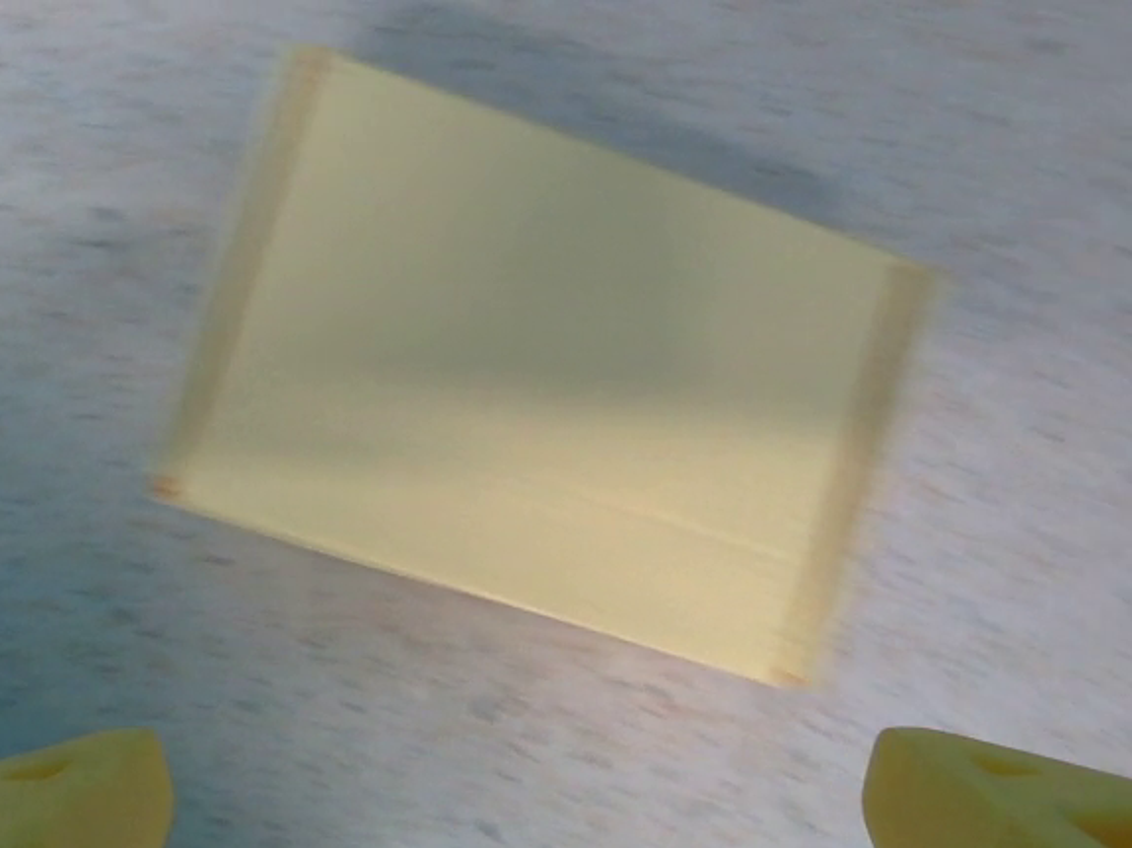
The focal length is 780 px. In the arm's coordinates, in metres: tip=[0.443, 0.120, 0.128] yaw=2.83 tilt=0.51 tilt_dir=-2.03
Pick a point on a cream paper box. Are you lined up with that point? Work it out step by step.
Cream paper box: pixel (529, 369)
Where the gripper would land: (477, 629)
Offset right in the image: about 0.009 m
Offset up in the image: about 0.062 m
Image right, in the arm's axes = (cos(yaw), sin(yaw)) = (cos(2.83), sin(2.83)) = (-0.952, 0.307)
Image up, in the arm's axes = (-sin(yaw), cos(yaw)) = (-0.307, -0.952)
Move = offset right * image right + offset up * image up = 0.009 * (-0.952, 0.307) + 0.062 * (-0.307, -0.952) = (-0.028, -0.056) m
New position = tip + move = (0.443, 0.120) + (-0.028, -0.056) = (0.415, 0.064) m
Length of the move = sqrt((-0.028)^2 + (-0.056)^2) = 0.063 m
Lined up (within 0.02 m)? 0.063 >= 0.02, so no
